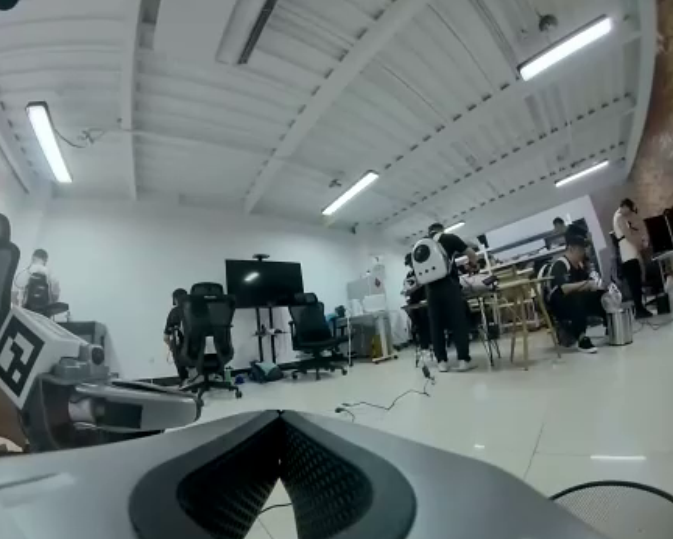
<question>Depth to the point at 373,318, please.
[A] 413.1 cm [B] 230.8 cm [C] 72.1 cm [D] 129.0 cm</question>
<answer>A</answer>
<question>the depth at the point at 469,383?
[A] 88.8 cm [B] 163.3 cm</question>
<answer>B</answer>
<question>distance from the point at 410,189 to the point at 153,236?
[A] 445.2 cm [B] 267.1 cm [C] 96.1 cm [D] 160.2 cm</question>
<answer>A</answer>
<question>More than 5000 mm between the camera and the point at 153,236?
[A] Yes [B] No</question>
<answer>B</answer>
